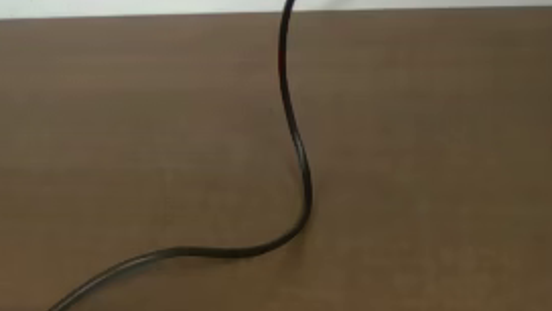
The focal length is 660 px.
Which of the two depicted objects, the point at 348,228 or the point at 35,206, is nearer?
the point at 348,228

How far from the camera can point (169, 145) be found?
0.452 metres

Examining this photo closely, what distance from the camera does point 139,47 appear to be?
1.917 feet

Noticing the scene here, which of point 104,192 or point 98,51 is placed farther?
point 98,51

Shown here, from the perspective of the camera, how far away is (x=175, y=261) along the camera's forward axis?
36.0cm

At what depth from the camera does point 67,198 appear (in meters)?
0.411

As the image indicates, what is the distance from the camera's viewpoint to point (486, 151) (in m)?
0.421

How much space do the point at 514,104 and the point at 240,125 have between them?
19.1cm

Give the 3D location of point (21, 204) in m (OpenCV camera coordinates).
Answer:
(-0.160, 0.030, 0.410)

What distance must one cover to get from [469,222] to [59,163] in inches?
10.41

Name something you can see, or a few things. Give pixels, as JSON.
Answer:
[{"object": "cable", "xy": [295, 135]}]

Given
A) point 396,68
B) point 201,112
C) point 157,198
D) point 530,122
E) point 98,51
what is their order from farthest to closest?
point 98,51
point 396,68
point 201,112
point 530,122
point 157,198

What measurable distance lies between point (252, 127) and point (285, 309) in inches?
6.59

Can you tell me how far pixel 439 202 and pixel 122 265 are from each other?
18.1 centimetres

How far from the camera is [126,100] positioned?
50.8 centimetres

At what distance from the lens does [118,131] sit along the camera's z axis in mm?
472

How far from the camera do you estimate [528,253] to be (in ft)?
1.141

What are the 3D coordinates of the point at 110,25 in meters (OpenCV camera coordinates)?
(-0.163, -0.128, 0.634)
